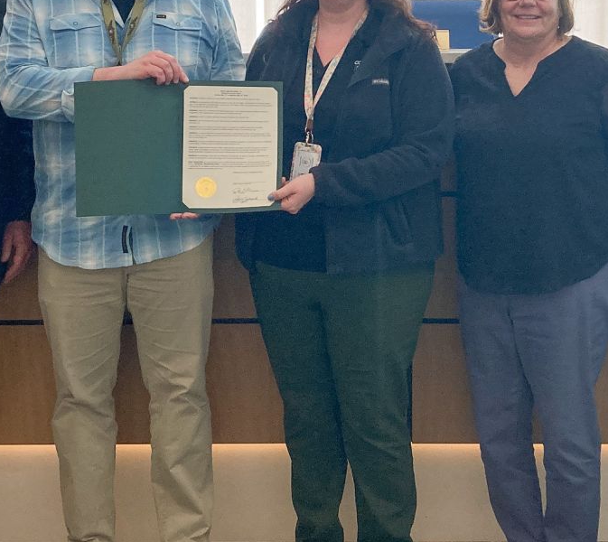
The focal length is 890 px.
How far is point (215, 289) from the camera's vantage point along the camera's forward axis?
251cm

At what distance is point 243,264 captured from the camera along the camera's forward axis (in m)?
2.16

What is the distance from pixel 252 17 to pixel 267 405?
311cm

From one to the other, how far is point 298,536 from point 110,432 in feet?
1.76

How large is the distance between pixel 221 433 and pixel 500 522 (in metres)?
0.80

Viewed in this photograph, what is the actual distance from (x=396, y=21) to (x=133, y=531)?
5.24 ft

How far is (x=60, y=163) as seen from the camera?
2062mm

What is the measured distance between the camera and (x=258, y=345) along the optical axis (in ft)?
8.31

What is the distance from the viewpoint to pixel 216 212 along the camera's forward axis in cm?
198

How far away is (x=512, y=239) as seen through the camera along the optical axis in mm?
2047

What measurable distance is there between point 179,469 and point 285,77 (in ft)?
3.23

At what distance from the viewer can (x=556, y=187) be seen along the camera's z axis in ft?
6.58

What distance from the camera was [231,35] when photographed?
7.03 ft

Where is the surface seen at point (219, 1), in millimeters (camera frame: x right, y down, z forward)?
(-207, -664, 2139)

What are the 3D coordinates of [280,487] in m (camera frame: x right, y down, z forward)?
(-0.07, 0.61, 2.61)

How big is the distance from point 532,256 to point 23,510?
1.61m

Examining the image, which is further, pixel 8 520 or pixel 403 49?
pixel 8 520

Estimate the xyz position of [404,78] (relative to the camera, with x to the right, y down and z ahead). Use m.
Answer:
(0.23, -0.44, 1.98)

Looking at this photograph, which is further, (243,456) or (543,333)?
(243,456)

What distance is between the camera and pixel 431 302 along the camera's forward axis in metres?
2.48

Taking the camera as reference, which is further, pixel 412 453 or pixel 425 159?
pixel 412 453
